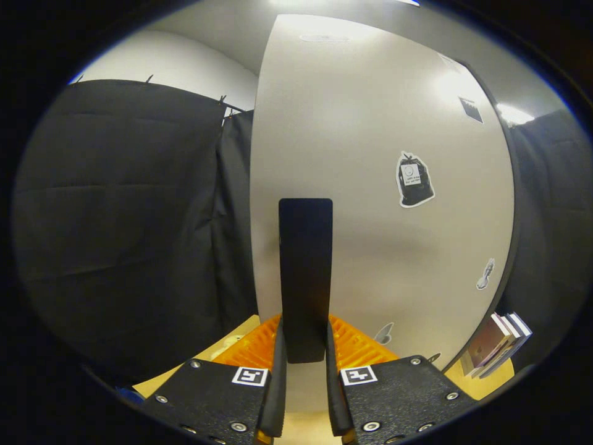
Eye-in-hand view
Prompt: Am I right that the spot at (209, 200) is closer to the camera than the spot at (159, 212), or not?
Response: no

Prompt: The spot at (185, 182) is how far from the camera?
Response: 89.8 centimetres

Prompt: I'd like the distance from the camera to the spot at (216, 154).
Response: 107.2 centimetres

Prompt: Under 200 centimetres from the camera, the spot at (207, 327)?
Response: yes

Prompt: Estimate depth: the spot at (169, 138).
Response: 80.8 centimetres

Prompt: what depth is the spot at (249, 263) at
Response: 95.7 centimetres

